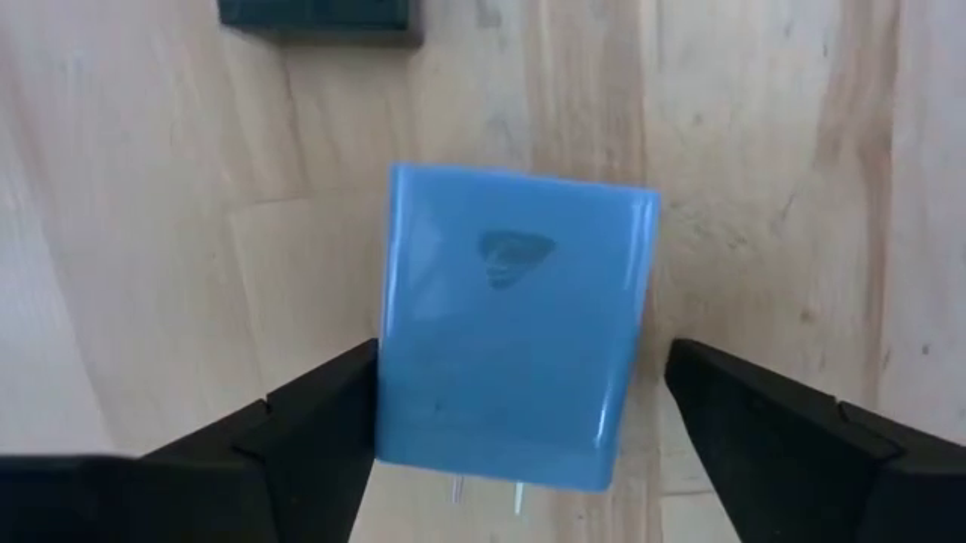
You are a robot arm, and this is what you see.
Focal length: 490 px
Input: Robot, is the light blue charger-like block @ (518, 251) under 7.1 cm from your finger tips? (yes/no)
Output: Yes
